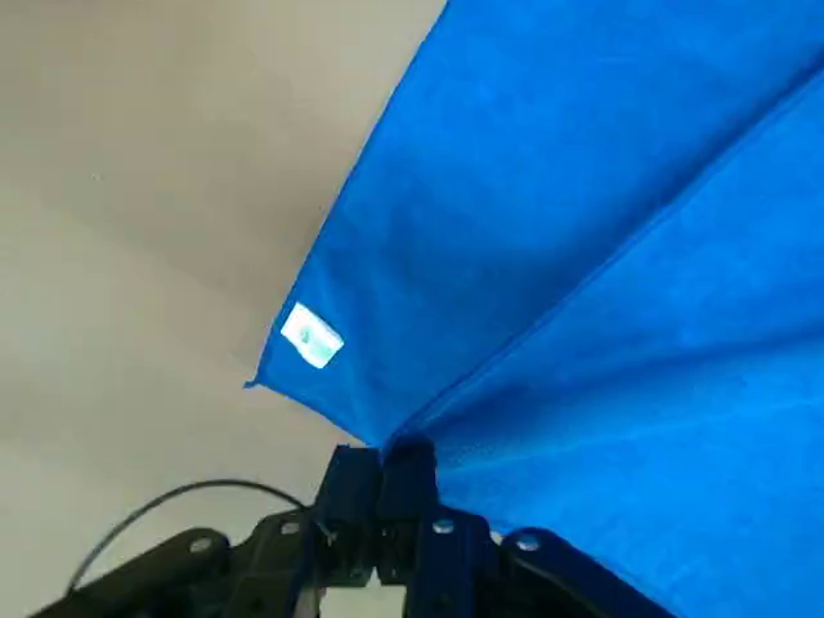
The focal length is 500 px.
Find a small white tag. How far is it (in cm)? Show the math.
Pixel: (310, 337)
Opposite edges: (288, 317), (332, 357)
Size in pixels = sqrt((332 - 288)**2 + (357 - 317)**2) = 59 px
Physical size ~ 3.3 cm
Depth = focal length * physical size / size in pixels = 500 * 3.3 / 59 = 28.0 cm
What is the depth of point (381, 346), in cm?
27.7
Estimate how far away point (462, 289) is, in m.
0.259
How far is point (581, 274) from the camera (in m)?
0.246
